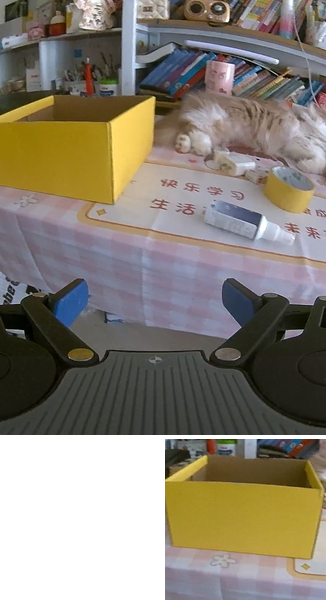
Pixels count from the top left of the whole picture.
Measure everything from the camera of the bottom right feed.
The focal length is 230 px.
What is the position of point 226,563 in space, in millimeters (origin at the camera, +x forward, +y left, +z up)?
(342, 29, -67)

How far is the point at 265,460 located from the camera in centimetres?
49.9

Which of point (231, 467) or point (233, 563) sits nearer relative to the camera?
point (233, 563)

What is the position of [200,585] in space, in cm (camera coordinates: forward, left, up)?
(33.7, 7.0, -9.9)

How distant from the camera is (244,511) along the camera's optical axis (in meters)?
0.33

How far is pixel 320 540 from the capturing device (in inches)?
16.03

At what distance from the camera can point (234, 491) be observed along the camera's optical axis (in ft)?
1.05

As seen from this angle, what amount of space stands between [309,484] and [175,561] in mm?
288

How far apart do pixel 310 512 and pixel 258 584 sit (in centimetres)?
12.7

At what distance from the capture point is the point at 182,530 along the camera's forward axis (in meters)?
0.36

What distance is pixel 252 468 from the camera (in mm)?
511

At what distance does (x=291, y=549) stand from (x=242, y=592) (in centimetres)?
10.1

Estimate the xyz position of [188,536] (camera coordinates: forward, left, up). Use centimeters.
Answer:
(36.7, 9.3, -2.6)

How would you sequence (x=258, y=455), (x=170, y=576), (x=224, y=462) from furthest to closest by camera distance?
(x=258, y=455)
(x=224, y=462)
(x=170, y=576)

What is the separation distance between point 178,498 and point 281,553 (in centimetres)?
18.0

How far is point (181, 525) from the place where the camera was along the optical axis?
360 mm

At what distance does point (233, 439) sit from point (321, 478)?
1.530ft

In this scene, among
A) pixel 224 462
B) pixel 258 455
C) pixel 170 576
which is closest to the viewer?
pixel 170 576

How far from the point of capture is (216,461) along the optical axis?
0.52 m

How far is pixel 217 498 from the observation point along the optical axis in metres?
0.33

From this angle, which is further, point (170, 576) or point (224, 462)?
point (224, 462)

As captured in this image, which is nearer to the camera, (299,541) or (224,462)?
(299,541)

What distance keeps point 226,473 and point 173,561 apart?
25.9cm
